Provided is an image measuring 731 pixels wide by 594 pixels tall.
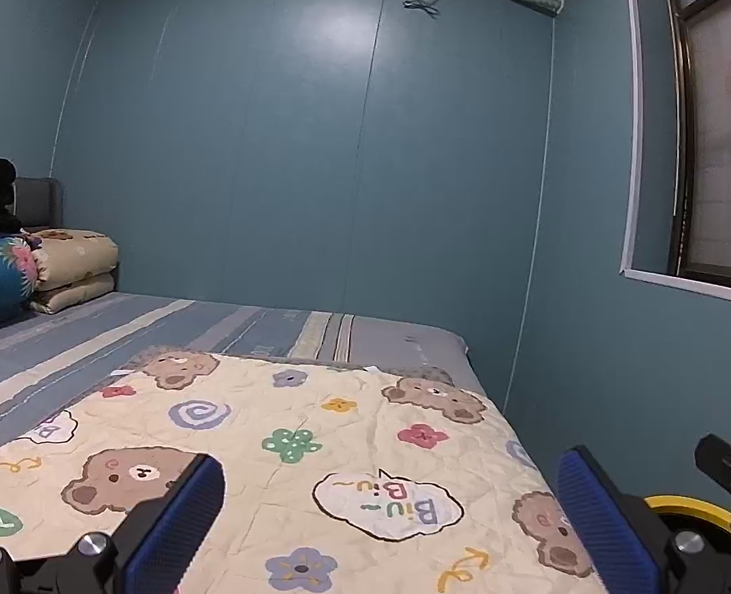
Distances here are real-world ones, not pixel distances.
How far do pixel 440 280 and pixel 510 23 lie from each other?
1.41 m

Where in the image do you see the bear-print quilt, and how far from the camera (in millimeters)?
(321, 488), 533 millimeters

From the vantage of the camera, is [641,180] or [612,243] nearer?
[641,180]

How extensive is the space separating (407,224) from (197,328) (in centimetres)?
101.5

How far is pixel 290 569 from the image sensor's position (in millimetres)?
374

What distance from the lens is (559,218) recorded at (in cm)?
158.3

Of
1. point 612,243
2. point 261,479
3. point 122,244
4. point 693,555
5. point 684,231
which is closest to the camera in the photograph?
point 693,555

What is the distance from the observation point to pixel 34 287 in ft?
4.14

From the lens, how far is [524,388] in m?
1.75

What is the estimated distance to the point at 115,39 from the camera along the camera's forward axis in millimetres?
1828

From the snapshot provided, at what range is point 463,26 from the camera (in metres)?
1.73

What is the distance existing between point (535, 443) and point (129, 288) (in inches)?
83.50

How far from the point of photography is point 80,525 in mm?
355

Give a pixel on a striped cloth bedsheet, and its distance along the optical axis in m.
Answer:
[49,344], 1.038 m

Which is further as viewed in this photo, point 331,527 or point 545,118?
point 545,118

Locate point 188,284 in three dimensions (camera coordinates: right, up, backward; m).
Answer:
(-0.892, 0.076, -1.984)

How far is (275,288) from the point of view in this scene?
1961 millimetres

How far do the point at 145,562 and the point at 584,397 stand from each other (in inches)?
53.18

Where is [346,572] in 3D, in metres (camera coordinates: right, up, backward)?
(-0.024, -0.293, -0.377)

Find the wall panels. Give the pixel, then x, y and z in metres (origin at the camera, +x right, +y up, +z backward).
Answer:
(288, 147), at (-0.364, 0.710, -1.868)
